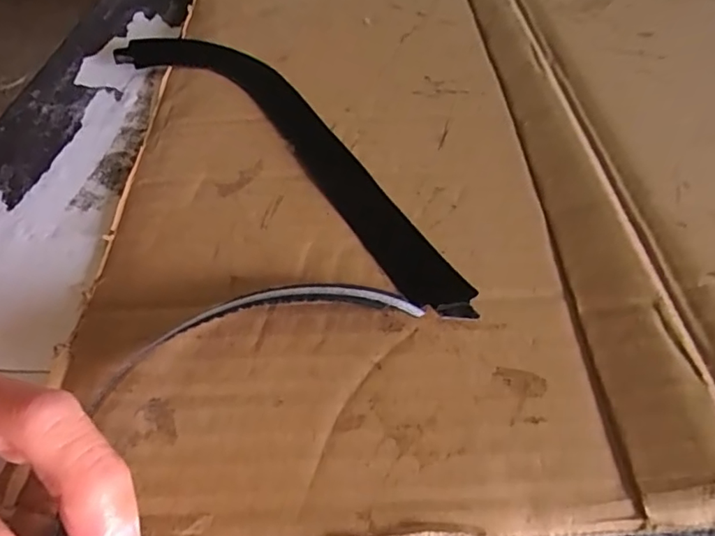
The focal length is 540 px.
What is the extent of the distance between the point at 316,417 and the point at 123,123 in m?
0.173

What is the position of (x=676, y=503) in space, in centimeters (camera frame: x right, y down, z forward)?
(7.7, 5.7, 13.0)

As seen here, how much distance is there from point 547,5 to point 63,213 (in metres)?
0.273

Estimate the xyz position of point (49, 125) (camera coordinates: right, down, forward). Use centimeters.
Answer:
(-14.1, -6.5, 24.5)

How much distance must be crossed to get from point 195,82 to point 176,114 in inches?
0.99

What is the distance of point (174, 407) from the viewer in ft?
0.486

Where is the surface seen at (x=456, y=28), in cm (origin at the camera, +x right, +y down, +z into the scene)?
(5.4, -13.1, 29.4)

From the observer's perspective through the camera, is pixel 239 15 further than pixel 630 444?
Yes

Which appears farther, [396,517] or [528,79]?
[528,79]

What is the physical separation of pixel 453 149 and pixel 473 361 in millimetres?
101

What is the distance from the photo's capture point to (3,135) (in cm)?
24.2

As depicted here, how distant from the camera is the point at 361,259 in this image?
0.183 meters

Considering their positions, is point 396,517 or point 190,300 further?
point 190,300

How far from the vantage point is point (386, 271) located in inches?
6.95

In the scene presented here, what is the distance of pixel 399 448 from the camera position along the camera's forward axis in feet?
0.461

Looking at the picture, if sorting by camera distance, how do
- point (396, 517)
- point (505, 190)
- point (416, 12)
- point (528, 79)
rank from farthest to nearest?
point (416, 12), point (528, 79), point (505, 190), point (396, 517)

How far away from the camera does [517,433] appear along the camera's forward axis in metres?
0.143

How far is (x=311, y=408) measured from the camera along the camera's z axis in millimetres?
148

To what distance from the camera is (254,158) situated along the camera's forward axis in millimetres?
216

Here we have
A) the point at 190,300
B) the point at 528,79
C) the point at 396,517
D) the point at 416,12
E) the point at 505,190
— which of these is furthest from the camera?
the point at 416,12

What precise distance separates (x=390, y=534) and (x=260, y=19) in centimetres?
27.2

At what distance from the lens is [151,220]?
19.7 centimetres

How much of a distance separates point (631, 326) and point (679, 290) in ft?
0.082
